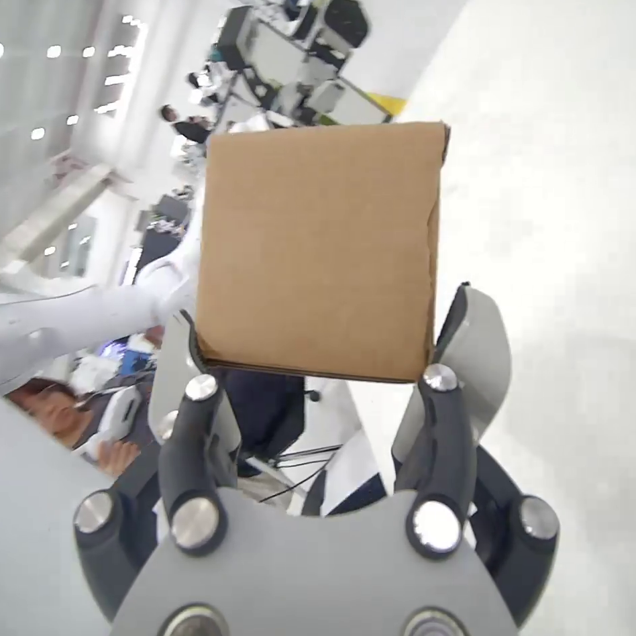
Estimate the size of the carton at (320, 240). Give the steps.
Physical size ~ 7.9 cm
Edge pixels: (311, 375), (329, 127)
Size in the image = sqrt((329 - 311)**2 + (375 - 127)**2) = 249 px
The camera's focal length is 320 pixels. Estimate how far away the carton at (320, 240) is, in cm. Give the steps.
Depth = focal length * physical size / size in the image = 320 * 7.9 / 249 = 10.2 cm
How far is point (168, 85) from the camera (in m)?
5.83
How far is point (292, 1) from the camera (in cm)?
398.7
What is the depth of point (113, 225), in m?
5.82
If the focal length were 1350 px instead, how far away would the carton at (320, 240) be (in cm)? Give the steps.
Depth = focal length * physical size / size in the image = 1350 * 7.9 / 249 = 42.8 cm
